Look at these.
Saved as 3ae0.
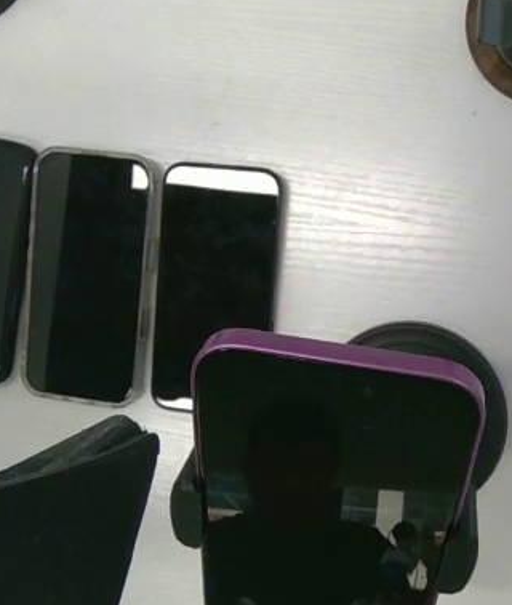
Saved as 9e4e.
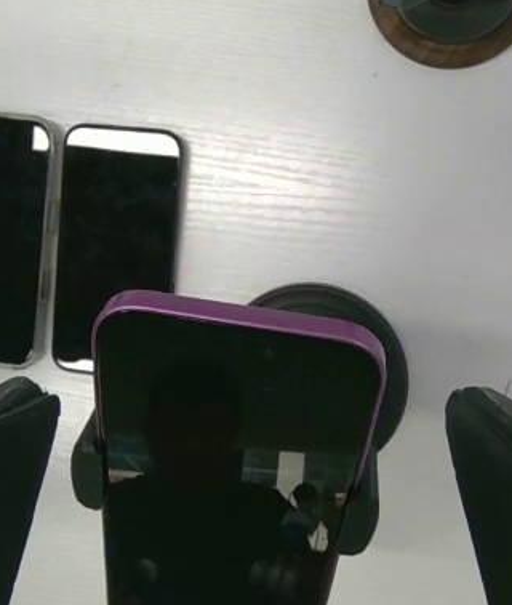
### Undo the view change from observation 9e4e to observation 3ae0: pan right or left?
right

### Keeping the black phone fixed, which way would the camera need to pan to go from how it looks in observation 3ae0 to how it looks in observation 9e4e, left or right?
right

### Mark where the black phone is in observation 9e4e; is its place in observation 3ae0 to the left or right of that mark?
right

